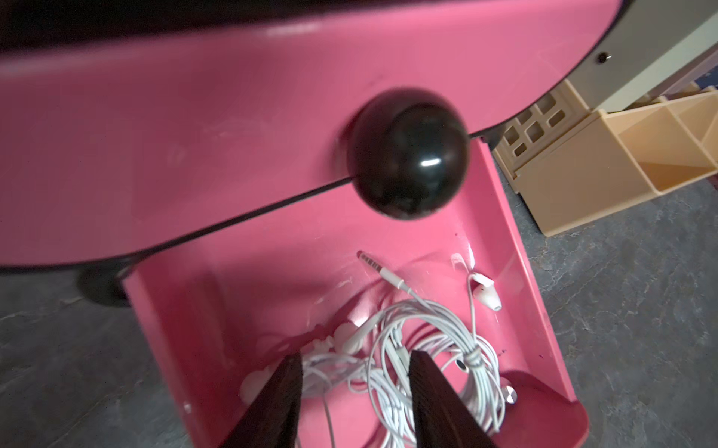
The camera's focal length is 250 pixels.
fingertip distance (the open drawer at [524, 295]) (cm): 11.3
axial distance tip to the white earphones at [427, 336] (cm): 4.1
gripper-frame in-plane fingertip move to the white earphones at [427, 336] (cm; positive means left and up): -4.2, -3.6
